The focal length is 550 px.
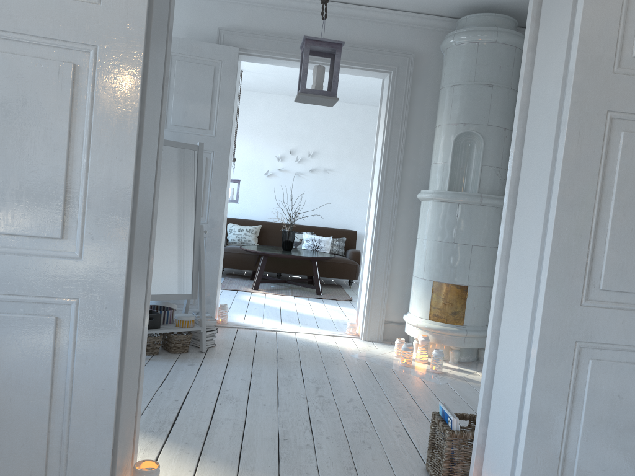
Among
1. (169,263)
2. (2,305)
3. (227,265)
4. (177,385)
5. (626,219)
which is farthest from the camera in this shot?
(227,265)

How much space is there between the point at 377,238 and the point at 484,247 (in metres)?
0.92

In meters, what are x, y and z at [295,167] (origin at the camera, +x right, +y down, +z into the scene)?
(-0.35, -1.28, 8.65)

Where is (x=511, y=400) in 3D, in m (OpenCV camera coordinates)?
(0.66, 0.52, 1.88)

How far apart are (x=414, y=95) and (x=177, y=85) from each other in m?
1.99

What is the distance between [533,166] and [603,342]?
0.62 meters

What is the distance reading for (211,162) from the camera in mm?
4542

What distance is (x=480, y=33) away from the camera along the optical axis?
416cm

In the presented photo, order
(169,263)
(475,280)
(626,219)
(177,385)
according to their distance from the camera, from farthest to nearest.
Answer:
(475,280) → (169,263) → (177,385) → (626,219)

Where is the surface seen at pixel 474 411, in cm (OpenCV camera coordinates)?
(94, 97, 328)

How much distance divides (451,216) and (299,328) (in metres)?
1.69

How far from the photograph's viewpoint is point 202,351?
3.91 metres

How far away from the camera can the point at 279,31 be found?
4.61 m

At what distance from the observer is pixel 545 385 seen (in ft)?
5.68

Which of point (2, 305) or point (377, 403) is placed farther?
point (377, 403)

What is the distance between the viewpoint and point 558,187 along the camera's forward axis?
1685 millimetres

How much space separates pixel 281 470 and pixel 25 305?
1.26m

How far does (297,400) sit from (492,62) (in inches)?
114

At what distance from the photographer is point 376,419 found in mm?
2982

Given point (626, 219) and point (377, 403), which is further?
point (377, 403)

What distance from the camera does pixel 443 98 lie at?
14.5 feet

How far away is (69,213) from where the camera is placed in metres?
1.57

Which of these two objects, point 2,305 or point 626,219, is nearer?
point 2,305
